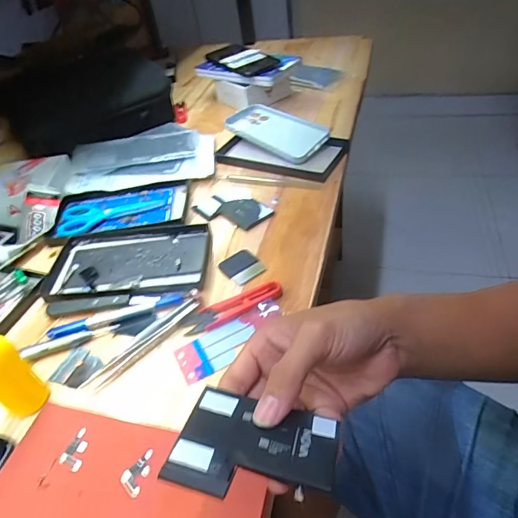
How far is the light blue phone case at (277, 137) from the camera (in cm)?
64.5
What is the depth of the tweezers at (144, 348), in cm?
38.7
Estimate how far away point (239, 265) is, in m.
0.451
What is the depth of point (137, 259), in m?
0.465
